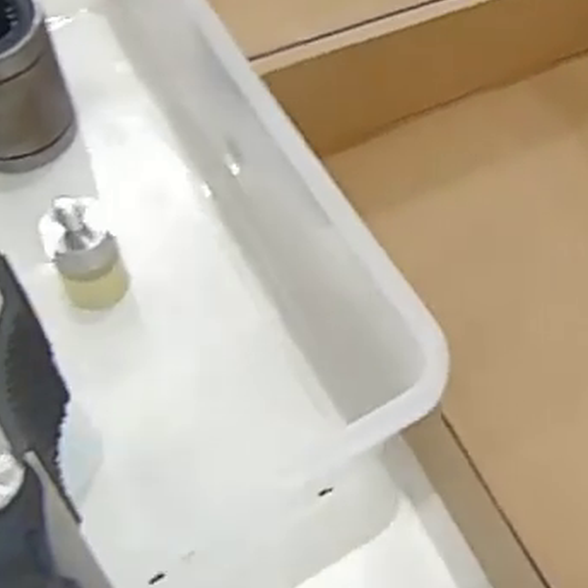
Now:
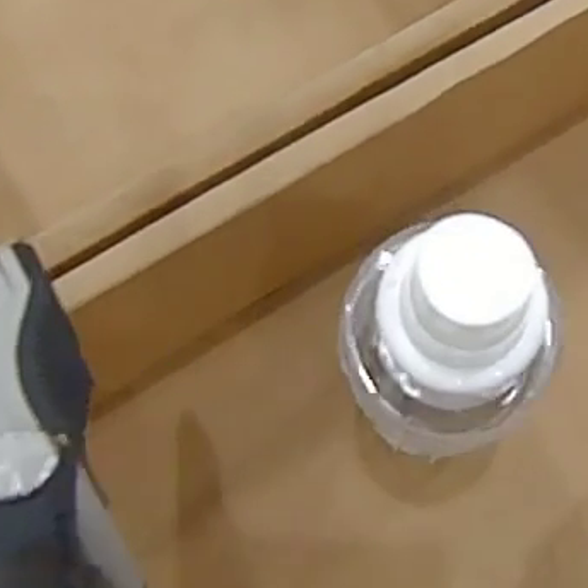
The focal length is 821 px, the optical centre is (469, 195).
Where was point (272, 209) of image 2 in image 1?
[415, 36]
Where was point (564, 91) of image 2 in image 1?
[555, 35]
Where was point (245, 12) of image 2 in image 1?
out of view
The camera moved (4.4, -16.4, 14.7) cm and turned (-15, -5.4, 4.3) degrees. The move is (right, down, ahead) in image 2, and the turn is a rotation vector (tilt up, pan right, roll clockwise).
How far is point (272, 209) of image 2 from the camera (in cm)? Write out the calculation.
In image 1: (415, 36)
Lens distortion: small
With the camera's turn undone = (415, 36) rotated by (15, 5.4, -4.3) degrees = (470, -202)
Parallax in y = -202 - 209 = -411 px
Pixels from centre = -202 - 195 = -397 px
Depth = (focal length × move down - pixels from centre × move ahead) / parallax = (821 × (-16.4) - (-397) × 14.7) / (-411) = (-13464.4 - (-5835.9)) / (-411) = -7628.5 / (-411) = 18.6 cm
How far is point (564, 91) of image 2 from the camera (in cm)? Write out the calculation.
In image 1: (555, 35)
Lens distortion: small
With the camera's turn undone = (555, 35) rotated by (15, 5.4, -4.3) degrees = (624, -220)
Parallax in y = -220 - 91 = -311 px
Pixels from centre = -220 - 195 = -415 px
Depth = (focal length × move down - pixels from centre × move ahead) / parallax = (821 × (-16.4) - (-415) × 14.7) / (-311) = (-13464.4 - (-6100.5)) / (-311) = -7363.9 / (-311) = 23.7 cm
